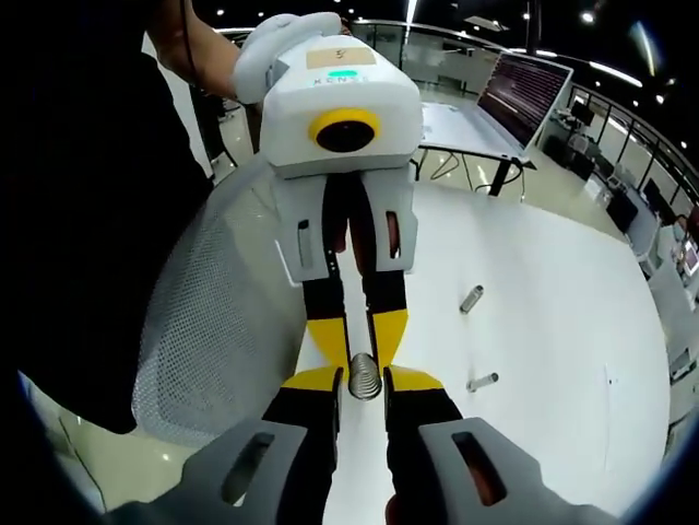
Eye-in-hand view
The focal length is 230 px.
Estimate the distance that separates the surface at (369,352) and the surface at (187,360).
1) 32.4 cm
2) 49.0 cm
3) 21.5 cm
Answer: 3) 21.5 cm
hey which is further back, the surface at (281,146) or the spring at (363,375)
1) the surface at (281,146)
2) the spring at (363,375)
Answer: 2) the spring at (363,375)
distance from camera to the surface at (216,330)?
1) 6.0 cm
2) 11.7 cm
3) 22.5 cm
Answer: 3) 22.5 cm
